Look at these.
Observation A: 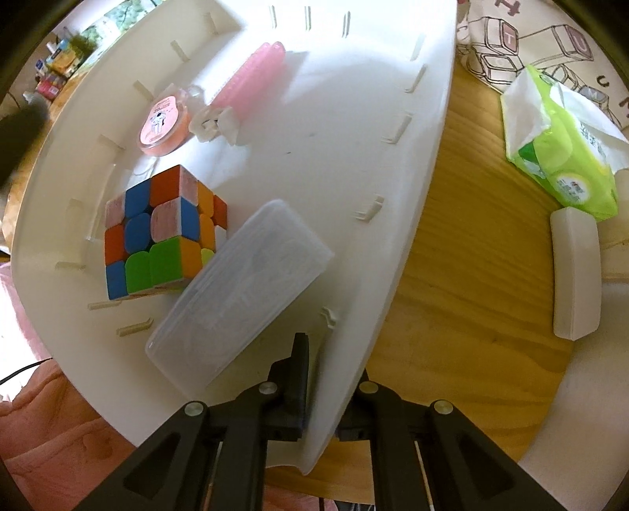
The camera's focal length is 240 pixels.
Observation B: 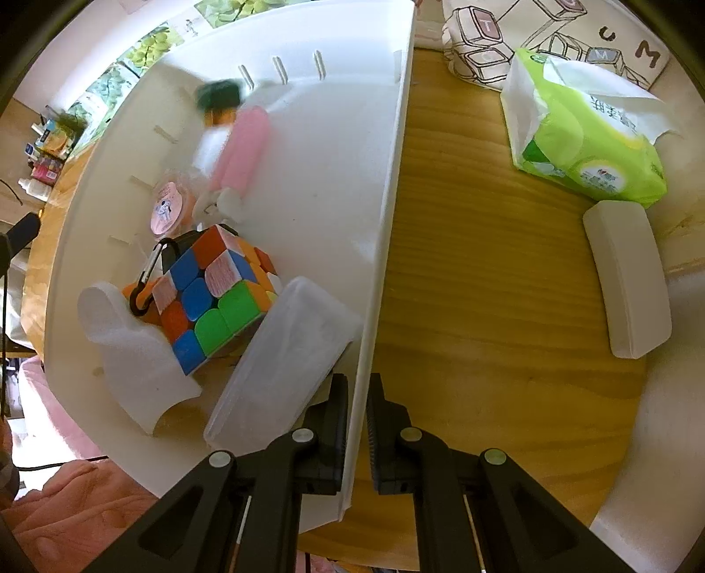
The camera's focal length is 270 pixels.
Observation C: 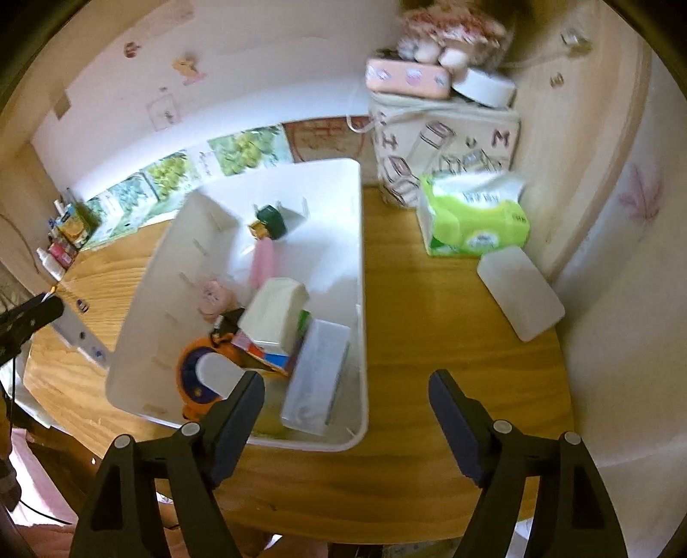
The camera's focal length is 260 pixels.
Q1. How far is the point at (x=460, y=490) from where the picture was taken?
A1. 17.0 cm

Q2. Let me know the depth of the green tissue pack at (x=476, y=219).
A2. 26.0 cm

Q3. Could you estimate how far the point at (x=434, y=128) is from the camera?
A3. 24.9 cm

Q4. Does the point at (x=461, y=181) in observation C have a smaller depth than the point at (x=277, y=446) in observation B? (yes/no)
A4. no

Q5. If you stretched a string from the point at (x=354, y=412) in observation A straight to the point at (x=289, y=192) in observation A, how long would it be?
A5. 11.2 cm

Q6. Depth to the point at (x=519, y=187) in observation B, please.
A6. 16.4 cm

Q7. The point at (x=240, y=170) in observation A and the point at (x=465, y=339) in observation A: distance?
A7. 17.5 cm

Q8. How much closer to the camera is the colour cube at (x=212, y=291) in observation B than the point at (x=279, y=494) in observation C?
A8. 7.4 cm

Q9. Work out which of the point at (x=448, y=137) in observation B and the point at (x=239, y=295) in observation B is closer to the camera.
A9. the point at (x=239, y=295) in observation B

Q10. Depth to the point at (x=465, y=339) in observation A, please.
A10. 12.9 cm

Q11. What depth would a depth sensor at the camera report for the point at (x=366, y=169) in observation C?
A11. 40.3 cm

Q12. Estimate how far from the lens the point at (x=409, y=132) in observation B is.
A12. 18.2 cm

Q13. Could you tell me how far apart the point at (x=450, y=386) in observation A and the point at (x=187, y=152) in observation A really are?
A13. 23.7 cm

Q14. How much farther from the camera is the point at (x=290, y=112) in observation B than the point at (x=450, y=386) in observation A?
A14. 4.2 cm

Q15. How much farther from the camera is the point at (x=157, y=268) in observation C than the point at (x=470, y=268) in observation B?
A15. 8.2 cm

